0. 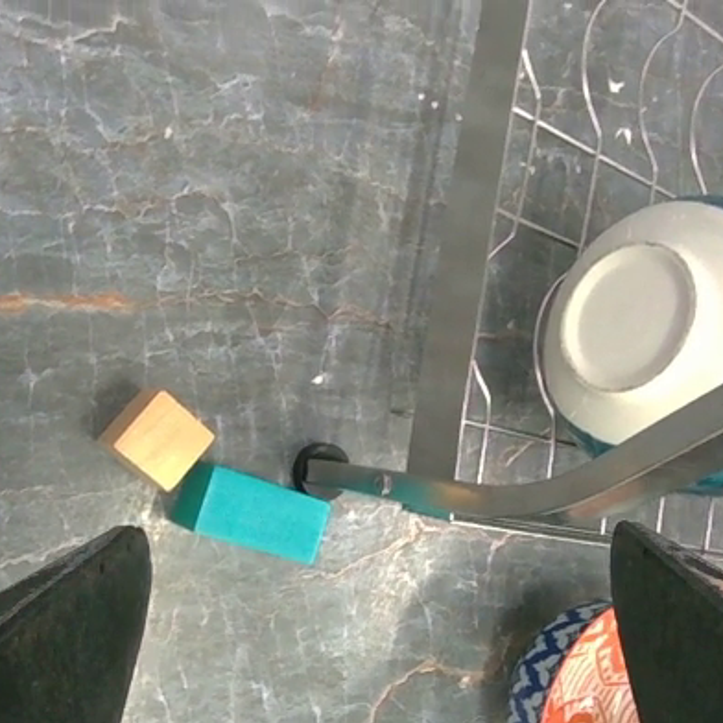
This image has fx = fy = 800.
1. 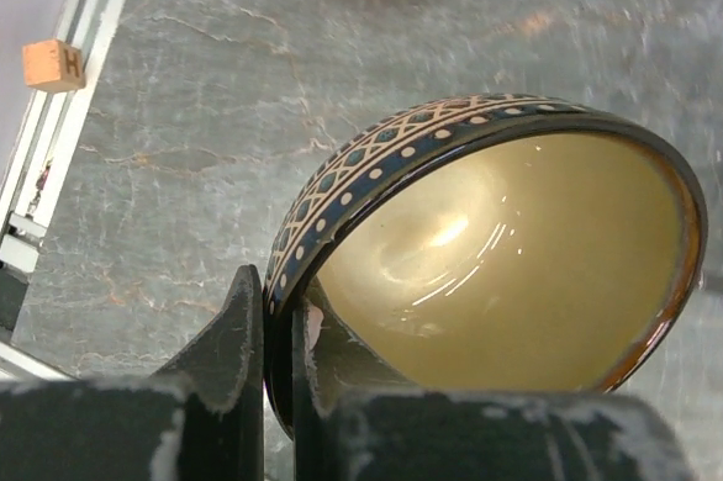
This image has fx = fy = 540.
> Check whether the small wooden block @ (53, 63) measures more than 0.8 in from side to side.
Yes.
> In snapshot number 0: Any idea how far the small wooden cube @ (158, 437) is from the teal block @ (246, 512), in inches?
I get 1.6 in.
